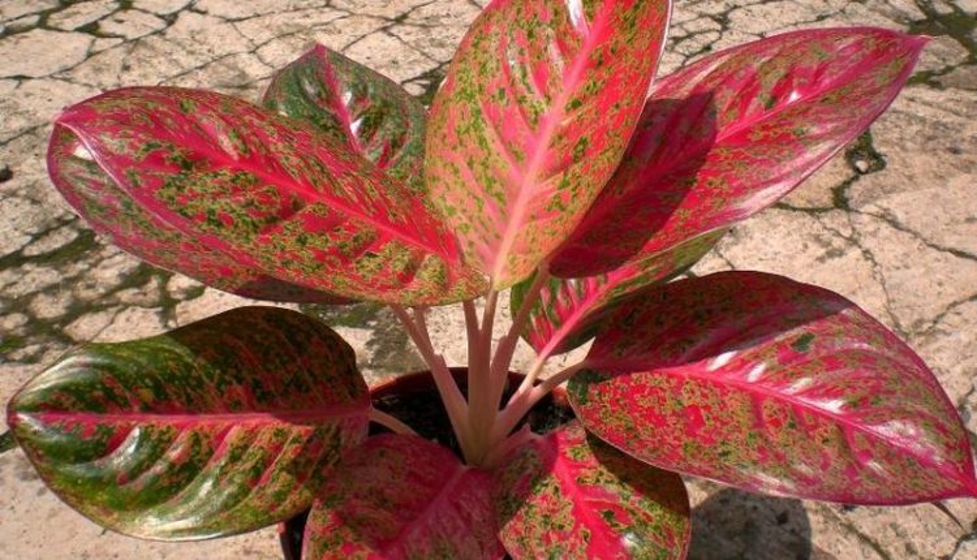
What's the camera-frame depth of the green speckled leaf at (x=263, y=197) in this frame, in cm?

Maybe 51.2 cm.

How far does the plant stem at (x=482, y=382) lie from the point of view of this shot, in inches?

Roughly 25.7 in from the viewpoint.

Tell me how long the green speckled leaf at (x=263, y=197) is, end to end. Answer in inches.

6.5 in or so.

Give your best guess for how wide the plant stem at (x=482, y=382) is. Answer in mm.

Roughly 10 mm.

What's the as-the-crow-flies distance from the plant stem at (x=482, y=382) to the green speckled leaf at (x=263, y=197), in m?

Estimated: 0.177 m.

